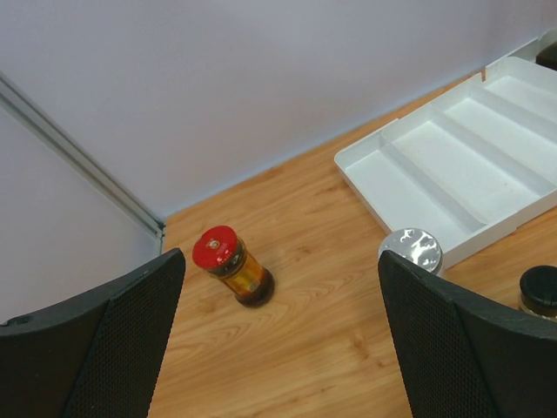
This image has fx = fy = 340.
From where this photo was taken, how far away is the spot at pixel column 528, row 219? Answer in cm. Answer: 42.7 centimeters.
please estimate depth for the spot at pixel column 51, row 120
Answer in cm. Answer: 59.8 centimeters.
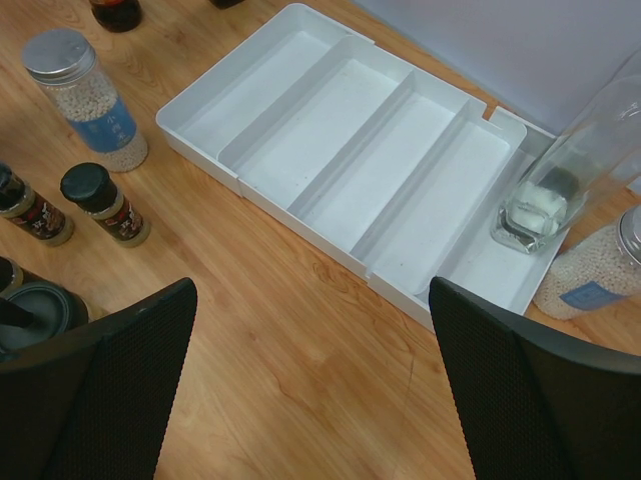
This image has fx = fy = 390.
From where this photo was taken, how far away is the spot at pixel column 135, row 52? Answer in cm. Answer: 54.7 centimeters.
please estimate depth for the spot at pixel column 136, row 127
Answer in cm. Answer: 44.3 centimeters.
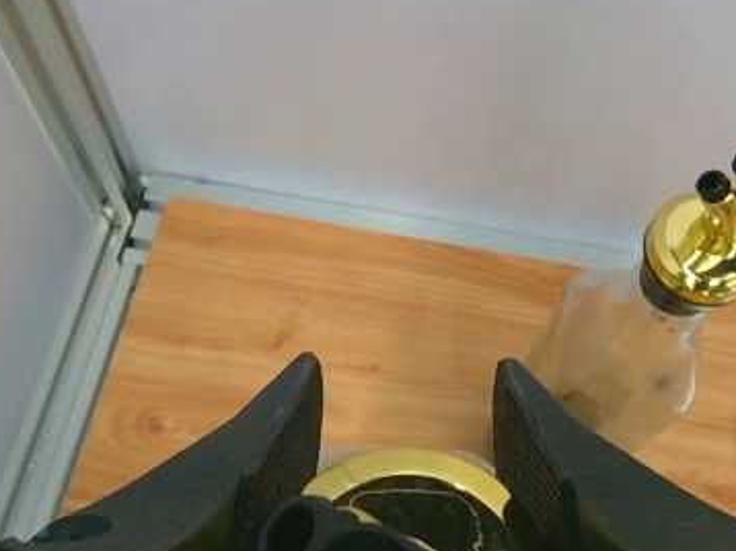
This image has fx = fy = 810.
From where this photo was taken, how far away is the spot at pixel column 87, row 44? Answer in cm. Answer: 45.4 centimeters.
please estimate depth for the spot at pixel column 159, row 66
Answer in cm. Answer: 46.1 centimeters.
